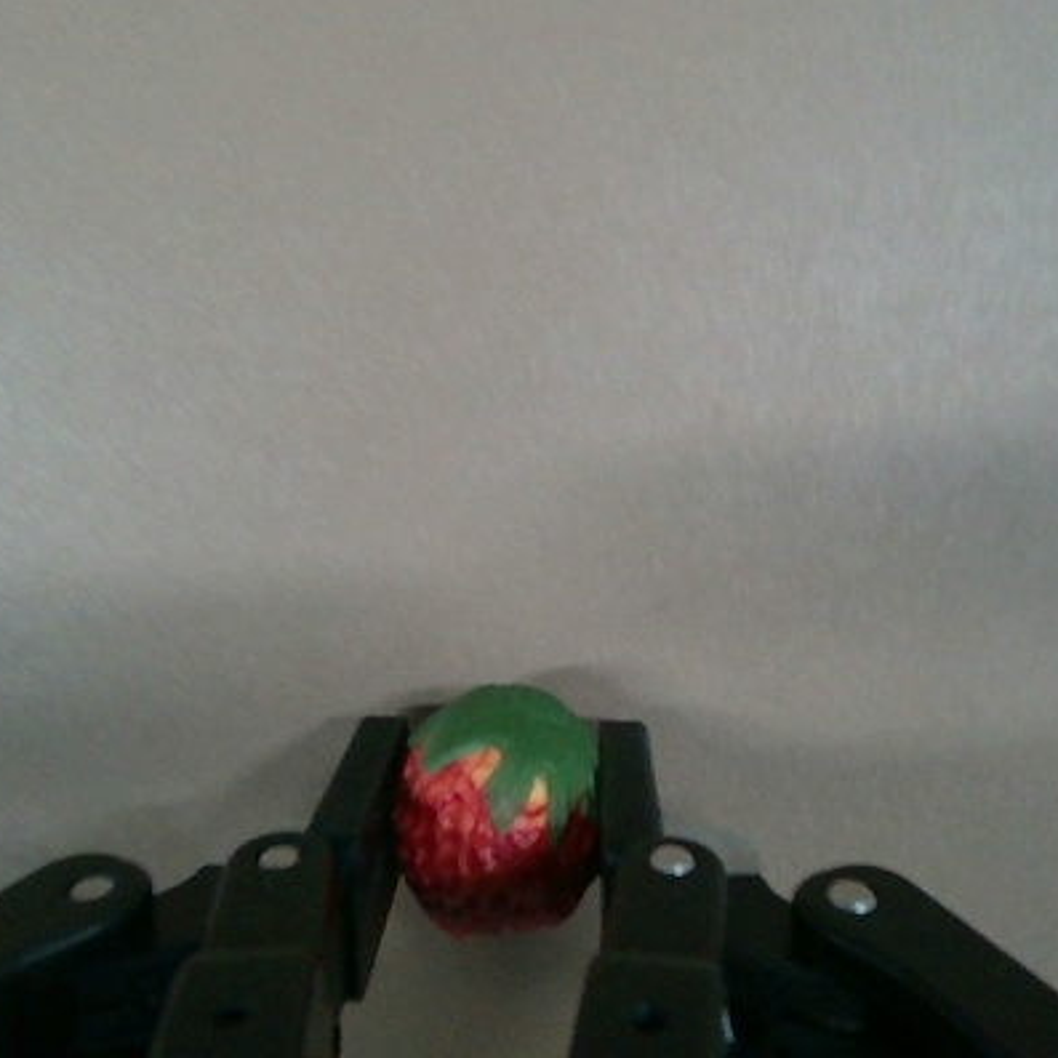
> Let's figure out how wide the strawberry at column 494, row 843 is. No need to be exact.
3 centimeters
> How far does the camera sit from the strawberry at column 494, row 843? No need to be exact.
13 centimeters
